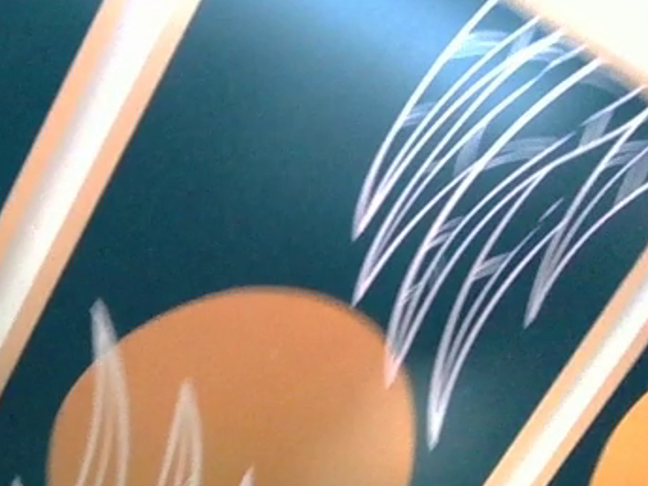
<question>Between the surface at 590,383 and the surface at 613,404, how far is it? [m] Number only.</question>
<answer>0.026</answer>
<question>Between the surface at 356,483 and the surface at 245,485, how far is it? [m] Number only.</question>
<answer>0.072</answer>
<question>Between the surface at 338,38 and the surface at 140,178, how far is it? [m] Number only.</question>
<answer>0.124</answer>
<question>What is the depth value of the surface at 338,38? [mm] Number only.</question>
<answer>391</answer>
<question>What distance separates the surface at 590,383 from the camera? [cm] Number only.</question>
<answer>50.5</answer>
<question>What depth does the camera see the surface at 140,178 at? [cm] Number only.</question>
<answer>38.0</answer>
